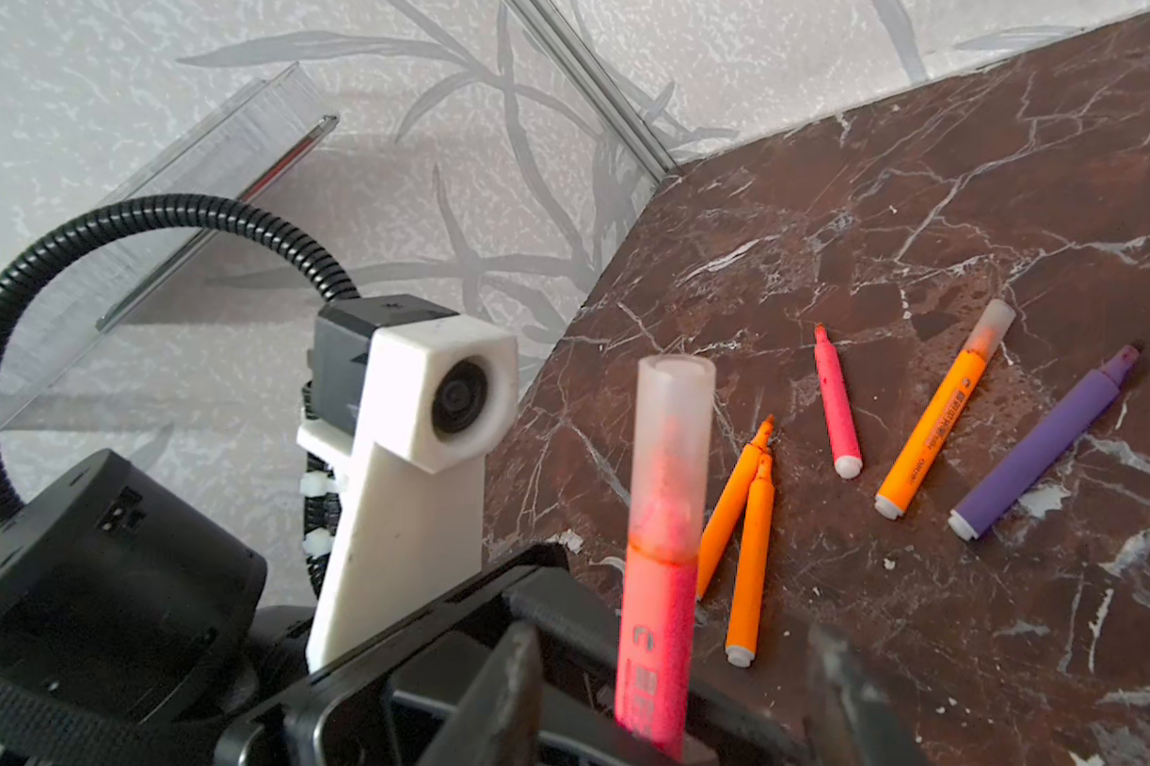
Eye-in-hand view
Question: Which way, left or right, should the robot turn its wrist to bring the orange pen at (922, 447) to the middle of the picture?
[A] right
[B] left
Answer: A

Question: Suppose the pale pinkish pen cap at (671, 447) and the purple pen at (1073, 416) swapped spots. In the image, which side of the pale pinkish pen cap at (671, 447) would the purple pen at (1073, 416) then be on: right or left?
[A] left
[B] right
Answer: A

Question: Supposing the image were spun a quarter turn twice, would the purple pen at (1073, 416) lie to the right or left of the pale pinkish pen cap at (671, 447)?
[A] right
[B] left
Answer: B

